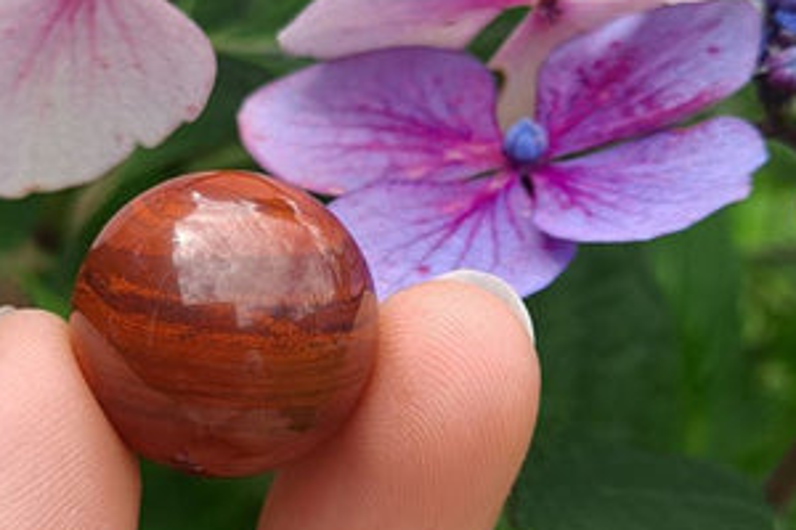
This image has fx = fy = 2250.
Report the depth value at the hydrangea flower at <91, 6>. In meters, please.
Looks like 0.171 meters.
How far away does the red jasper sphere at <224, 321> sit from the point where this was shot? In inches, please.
It's roughly 5.8 inches from the lens.
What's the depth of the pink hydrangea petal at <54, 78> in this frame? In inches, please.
Its depth is about 6.8 inches.
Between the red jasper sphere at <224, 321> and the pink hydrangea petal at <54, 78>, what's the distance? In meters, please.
About 0.034 meters.
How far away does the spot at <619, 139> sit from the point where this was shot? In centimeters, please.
Its depth is about 17.8 centimeters.
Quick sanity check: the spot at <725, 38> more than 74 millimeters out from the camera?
yes
